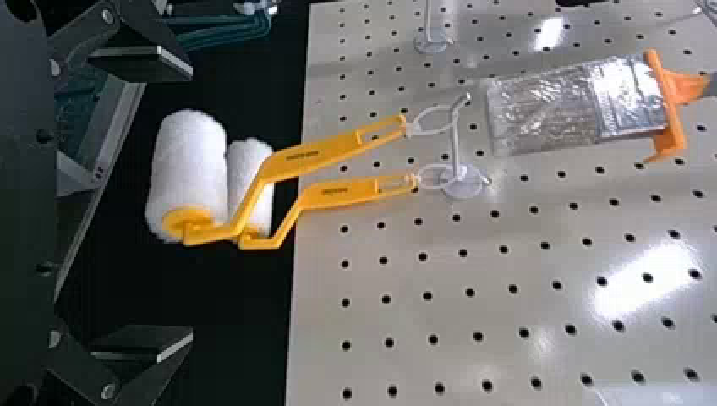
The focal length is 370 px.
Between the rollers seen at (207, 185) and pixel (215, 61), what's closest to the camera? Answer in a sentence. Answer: Depth-wise, of the rollers seen at (207, 185) and pixel (215, 61), the nearer is the rollers seen at (207, 185).
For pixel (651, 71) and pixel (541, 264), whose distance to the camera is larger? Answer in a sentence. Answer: As for pixel (651, 71) and pixel (541, 264), the farther away is pixel (541, 264).
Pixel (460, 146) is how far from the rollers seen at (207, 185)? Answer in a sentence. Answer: The actual distance between the rollers seen at (207, 185) and pixel (460, 146) is close to 204 mm.
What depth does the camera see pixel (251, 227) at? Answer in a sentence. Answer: The camera sees pixel (251, 227) at a depth of 279 mm.
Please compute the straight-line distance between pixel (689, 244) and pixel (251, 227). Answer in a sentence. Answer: distance from pixel (689, 244) to pixel (251, 227) is roughly 309 mm
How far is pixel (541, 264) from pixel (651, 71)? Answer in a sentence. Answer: The real-world distance between pixel (541, 264) and pixel (651, 71) is approximately 133 mm.
